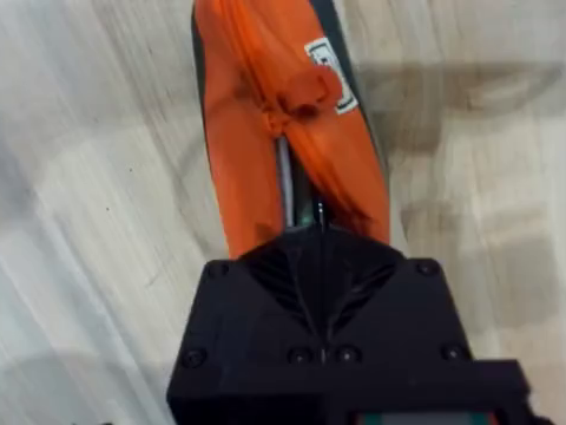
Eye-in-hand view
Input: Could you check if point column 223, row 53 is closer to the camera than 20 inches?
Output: Yes.
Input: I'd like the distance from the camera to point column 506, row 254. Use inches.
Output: About 10.8 inches.
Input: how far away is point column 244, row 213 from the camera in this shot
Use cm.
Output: About 21.2 centimeters.
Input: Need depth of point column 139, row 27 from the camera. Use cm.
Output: About 25.6 centimeters.
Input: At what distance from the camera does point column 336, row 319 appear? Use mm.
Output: About 126 millimeters.
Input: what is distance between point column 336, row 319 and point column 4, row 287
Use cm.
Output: About 30.4 centimeters.
